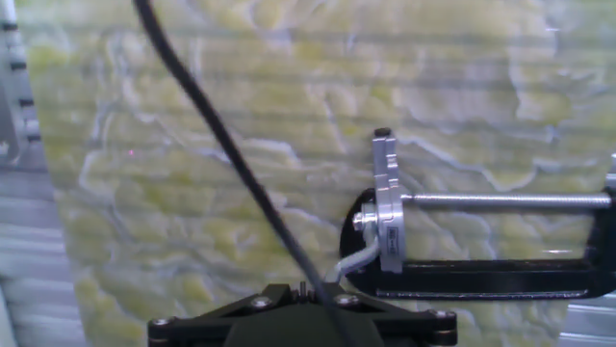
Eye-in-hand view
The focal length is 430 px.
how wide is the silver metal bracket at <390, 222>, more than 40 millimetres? No.
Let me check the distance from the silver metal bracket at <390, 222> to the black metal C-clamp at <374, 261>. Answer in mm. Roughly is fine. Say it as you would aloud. One hundred millimetres.
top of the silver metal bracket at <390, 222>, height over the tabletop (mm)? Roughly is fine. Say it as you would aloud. Seventy-five millimetres.
